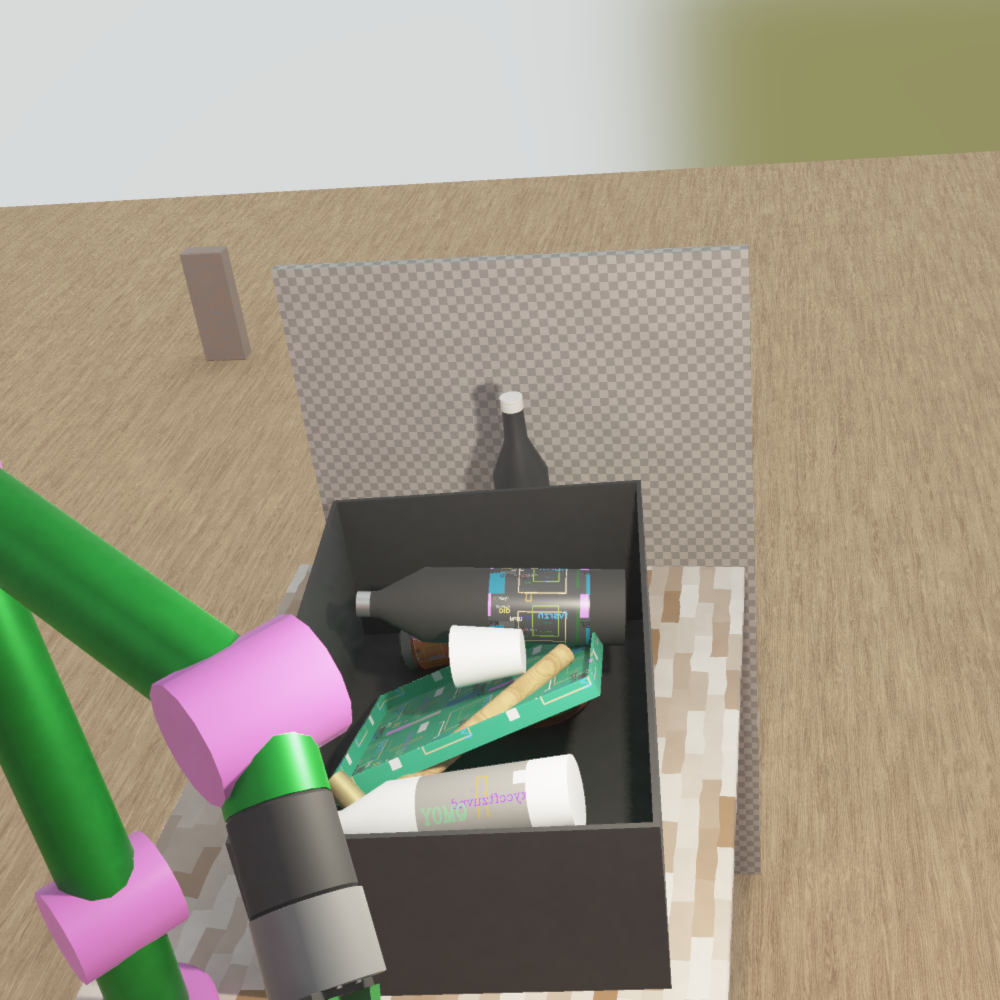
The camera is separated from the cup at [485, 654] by 1.5 m.
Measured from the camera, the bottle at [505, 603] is 1.5 m away.
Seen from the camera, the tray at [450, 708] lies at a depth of 1.6 m.
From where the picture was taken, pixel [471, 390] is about 2.0 m away.
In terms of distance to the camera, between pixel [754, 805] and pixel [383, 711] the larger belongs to pixel [754, 805].
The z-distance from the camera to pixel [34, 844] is 2.7 m.
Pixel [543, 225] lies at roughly 5.4 m from the camera.
